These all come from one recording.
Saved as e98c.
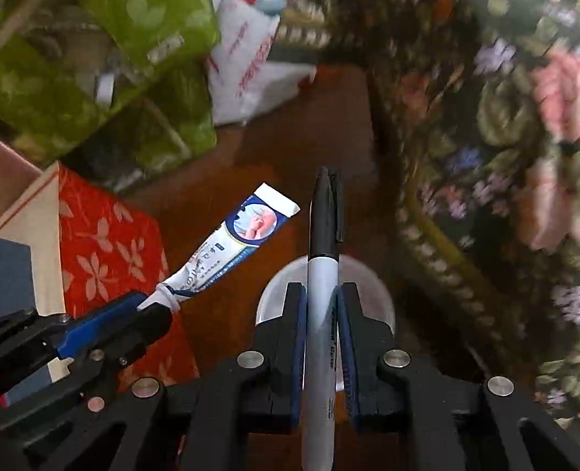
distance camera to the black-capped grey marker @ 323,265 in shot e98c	12.8 cm.
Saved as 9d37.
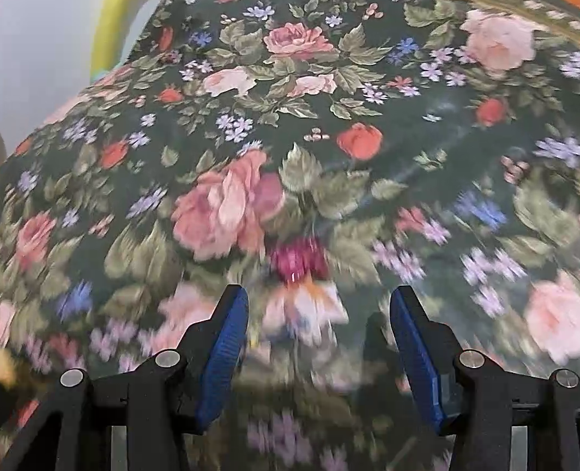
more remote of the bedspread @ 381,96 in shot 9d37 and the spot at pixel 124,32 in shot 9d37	The spot at pixel 124,32 in shot 9d37.
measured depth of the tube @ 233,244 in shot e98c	17.4 cm.
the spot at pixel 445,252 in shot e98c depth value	25.2 cm.
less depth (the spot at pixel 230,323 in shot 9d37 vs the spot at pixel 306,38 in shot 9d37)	The spot at pixel 230,323 in shot 9d37.
